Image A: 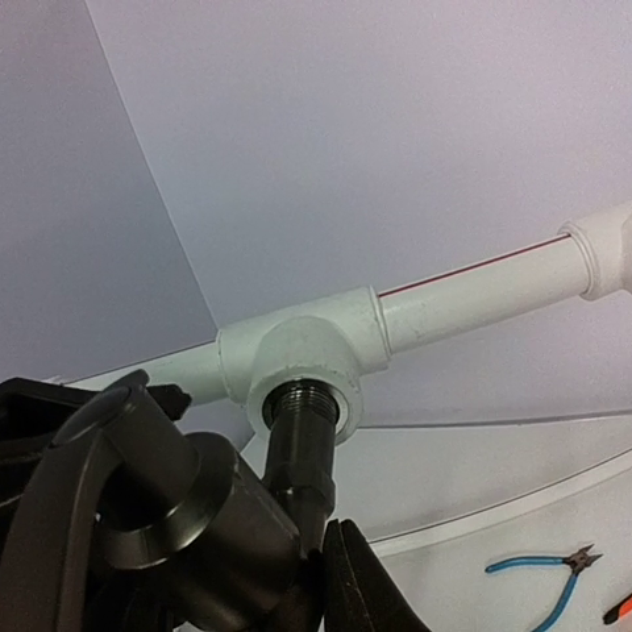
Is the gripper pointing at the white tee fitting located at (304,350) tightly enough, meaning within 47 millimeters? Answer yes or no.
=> yes
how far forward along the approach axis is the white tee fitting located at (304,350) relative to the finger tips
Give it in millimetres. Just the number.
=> 65
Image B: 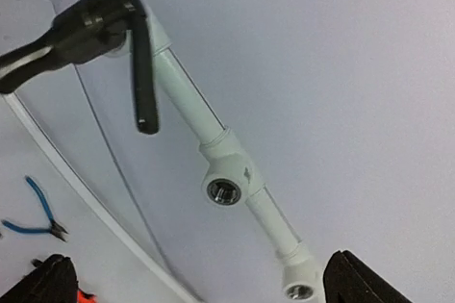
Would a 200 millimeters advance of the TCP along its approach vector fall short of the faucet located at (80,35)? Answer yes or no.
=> no
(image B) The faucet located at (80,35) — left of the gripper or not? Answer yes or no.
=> yes
